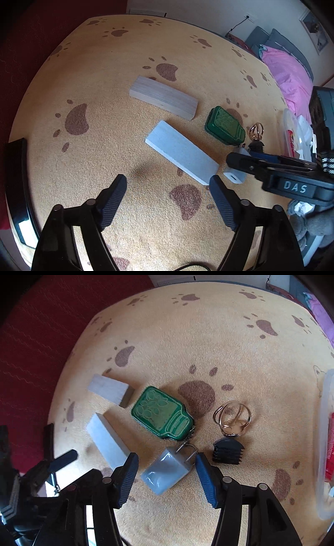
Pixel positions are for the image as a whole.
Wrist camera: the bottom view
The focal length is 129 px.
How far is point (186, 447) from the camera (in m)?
0.131
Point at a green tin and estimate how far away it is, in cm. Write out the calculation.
Location: (161, 414)
Edge pixels: (138, 398), (191, 434)
Size in the image = sqrt((191 - 138)**2 + (434 - 398)**2) = 64 px
True size ~ 6.7 cm
Depth = focal length * true size / size in the image = 129 * 6.7 / 64 = 13.5 cm
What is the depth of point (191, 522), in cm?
11.3
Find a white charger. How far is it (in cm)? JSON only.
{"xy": [167, 472], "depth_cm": 11.3}
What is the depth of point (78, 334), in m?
0.292
